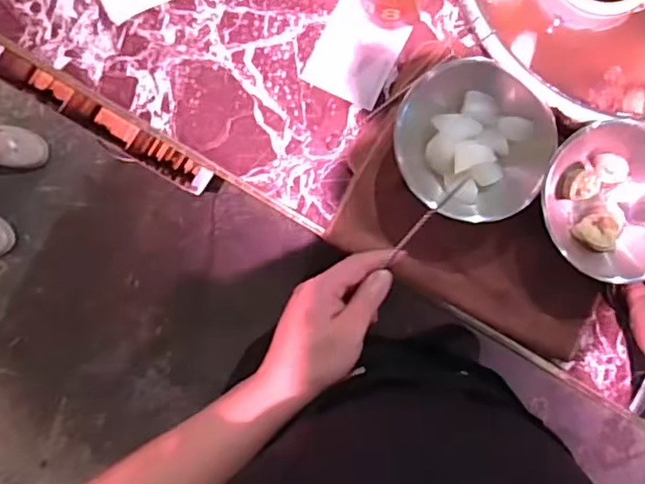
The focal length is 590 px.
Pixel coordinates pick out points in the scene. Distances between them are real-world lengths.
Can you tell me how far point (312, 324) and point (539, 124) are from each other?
0.278m

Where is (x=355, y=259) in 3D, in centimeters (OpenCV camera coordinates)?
(3.1, 1.3, 51.1)

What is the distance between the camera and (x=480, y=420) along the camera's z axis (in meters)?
0.444

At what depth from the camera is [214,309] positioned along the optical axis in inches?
55.70

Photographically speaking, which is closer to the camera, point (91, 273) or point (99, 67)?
point (99, 67)

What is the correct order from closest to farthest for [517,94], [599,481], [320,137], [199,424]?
1. [199,424]
2. [517,94]
3. [320,137]
4. [599,481]

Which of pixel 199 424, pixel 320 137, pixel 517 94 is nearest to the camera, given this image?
pixel 199 424

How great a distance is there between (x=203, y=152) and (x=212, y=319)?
857mm

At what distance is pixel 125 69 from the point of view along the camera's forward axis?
2.013ft

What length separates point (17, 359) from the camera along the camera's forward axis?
1465mm

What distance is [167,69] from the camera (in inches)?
23.99

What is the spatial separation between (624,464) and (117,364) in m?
1.154

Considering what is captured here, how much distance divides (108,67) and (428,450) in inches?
18.26

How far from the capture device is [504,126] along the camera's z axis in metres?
0.552

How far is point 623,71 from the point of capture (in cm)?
60.9

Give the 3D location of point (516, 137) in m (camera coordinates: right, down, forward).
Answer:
(0.188, -0.101, 0.548)

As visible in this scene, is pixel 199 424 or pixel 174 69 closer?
pixel 199 424

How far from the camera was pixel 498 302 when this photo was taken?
22.94 inches

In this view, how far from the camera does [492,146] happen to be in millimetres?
559

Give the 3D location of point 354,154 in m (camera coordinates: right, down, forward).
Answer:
(0.034, -0.089, 0.595)

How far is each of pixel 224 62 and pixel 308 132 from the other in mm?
110

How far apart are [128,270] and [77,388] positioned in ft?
0.872

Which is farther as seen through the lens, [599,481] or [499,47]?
[599,481]
